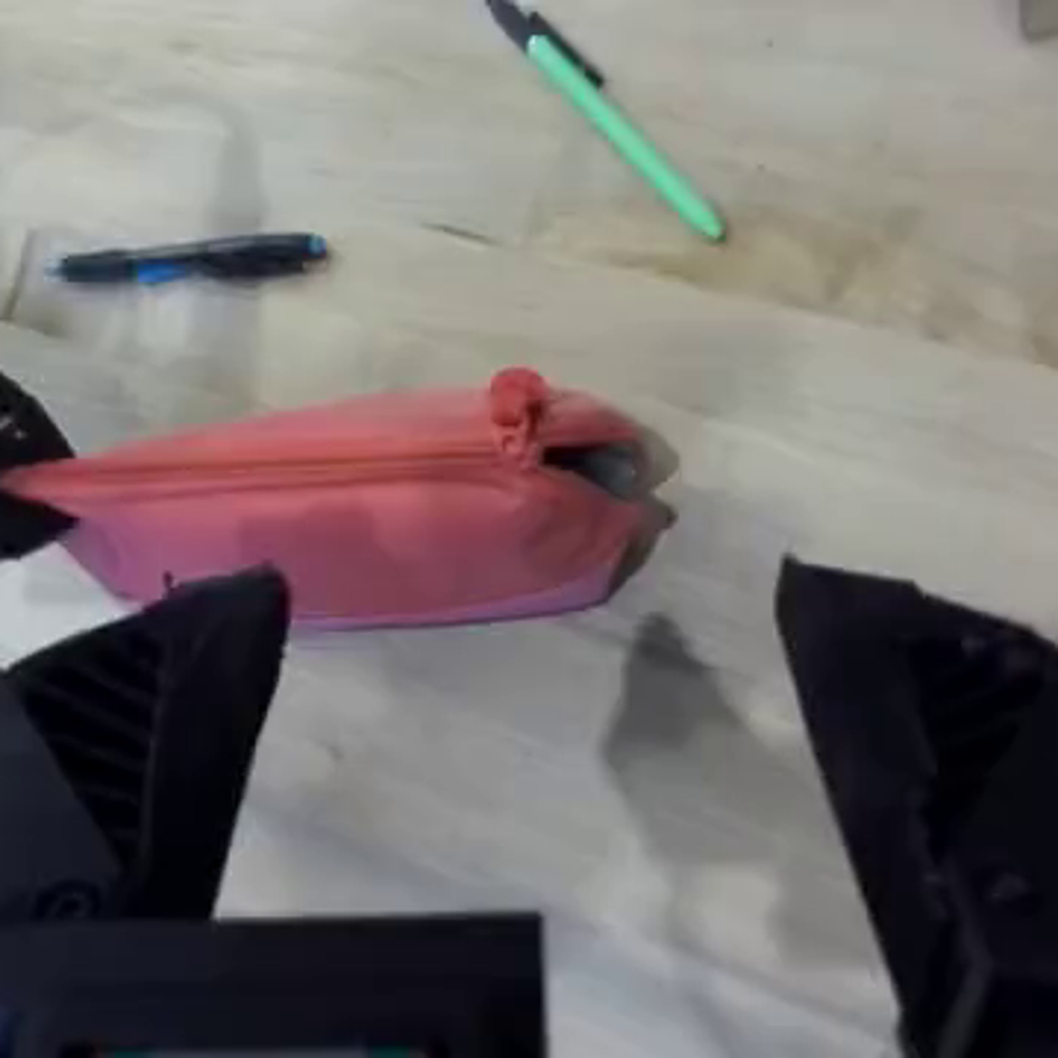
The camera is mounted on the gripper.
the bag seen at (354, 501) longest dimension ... 21.9 cm
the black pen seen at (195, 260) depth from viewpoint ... 46.3 cm
